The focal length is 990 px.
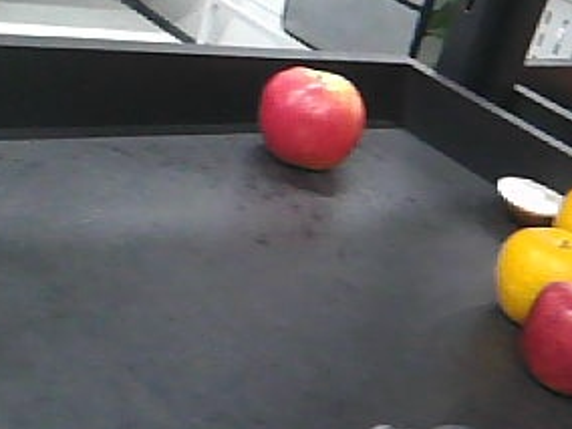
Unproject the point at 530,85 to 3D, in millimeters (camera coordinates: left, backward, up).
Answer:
(-318, -1282, 170)

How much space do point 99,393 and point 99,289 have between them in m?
0.111

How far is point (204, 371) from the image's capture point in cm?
60.6

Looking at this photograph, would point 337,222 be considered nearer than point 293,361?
No

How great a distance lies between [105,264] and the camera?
0.690 m

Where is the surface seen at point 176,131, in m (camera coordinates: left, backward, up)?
(0.098, -0.928, 0.074)

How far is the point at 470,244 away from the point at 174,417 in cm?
39.9

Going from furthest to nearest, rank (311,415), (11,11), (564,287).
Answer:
(11,11), (564,287), (311,415)

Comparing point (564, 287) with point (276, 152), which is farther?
point (276, 152)

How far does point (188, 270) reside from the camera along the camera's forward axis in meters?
0.710

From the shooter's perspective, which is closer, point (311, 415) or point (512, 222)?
point (311, 415)

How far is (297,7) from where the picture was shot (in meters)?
2.346

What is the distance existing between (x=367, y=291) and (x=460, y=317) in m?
0.074

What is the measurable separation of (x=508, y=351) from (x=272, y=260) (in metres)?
0.189

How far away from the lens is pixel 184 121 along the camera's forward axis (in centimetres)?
93.7

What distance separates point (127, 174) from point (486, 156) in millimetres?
404

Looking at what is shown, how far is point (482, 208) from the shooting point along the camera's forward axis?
0.966 m

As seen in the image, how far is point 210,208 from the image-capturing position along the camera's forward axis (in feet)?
2.643

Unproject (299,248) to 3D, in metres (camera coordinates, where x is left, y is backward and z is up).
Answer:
(-0.010, -0.785, -0.027)

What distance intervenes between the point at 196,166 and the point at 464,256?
0.796ft

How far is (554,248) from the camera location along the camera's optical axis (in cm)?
74.7

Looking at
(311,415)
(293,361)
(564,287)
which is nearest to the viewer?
(311,415)

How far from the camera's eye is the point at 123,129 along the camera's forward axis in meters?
0.896
